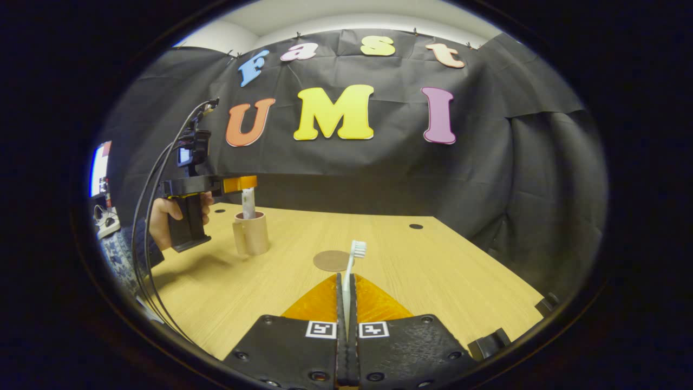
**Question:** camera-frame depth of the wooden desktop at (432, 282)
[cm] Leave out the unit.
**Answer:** 29.3

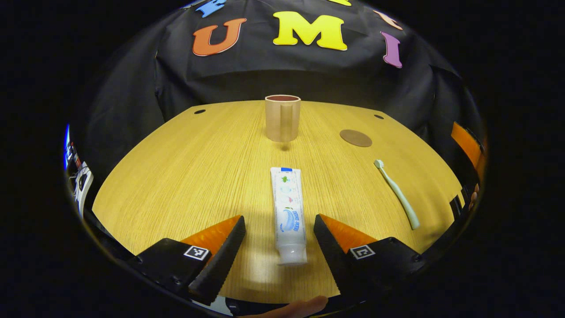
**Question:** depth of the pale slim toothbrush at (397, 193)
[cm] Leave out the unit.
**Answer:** 19.2

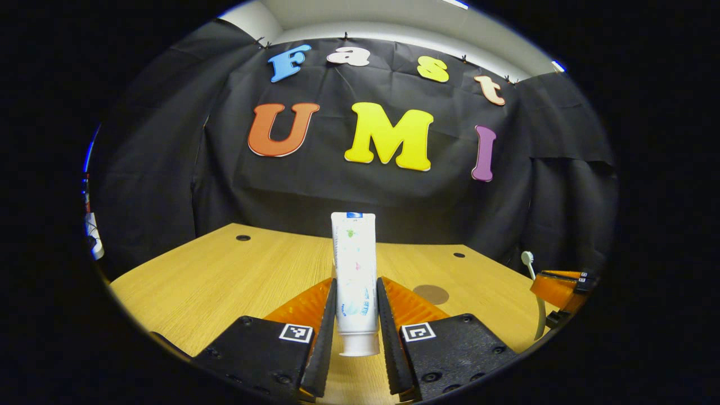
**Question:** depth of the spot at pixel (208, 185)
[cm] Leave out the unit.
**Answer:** 65.4

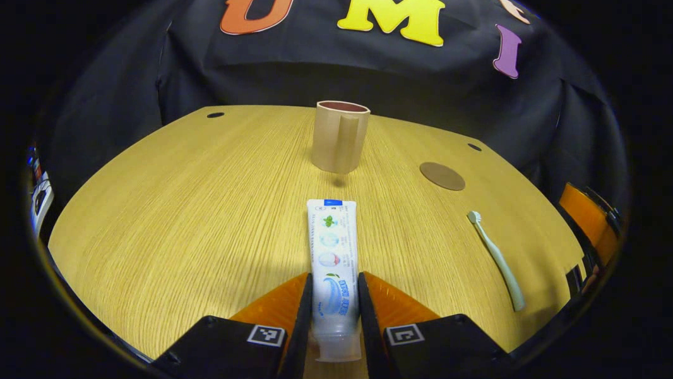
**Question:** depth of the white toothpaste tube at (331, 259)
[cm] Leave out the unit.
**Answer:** 13.4

